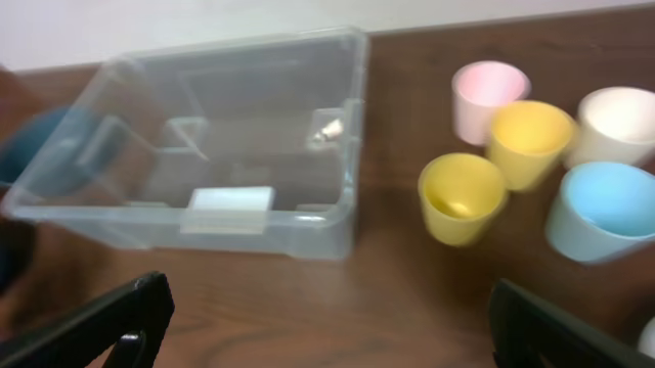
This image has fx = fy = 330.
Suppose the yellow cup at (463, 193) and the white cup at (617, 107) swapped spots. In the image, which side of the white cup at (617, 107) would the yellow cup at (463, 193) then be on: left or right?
Right
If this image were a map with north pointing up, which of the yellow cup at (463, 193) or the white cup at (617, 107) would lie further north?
The white cup
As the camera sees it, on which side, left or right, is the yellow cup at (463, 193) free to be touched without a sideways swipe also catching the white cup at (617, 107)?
Left
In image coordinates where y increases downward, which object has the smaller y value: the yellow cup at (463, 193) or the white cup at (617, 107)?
The white cup
